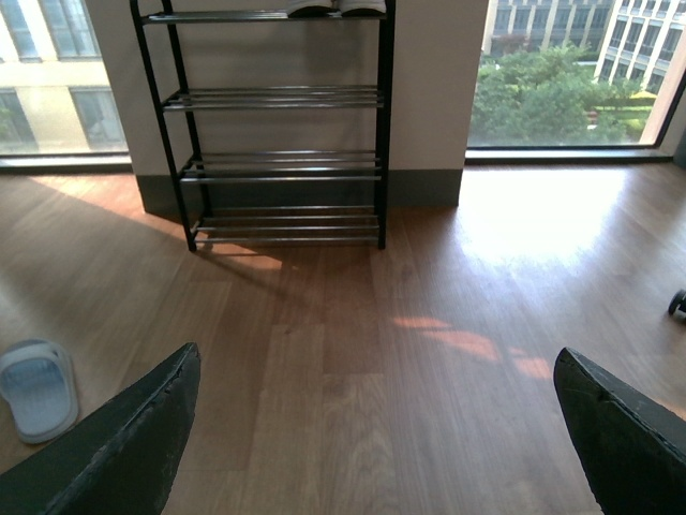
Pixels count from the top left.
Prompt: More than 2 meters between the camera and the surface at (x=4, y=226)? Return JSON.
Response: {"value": false}

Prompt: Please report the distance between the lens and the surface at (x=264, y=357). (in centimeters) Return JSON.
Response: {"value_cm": 77.7}

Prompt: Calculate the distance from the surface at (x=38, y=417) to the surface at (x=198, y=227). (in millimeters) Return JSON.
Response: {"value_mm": 632}

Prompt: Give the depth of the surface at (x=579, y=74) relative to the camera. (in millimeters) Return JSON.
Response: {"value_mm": 1520}

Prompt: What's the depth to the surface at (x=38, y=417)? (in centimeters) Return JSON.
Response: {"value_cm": 66.6}

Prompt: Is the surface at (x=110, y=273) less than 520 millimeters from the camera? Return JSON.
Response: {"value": false}

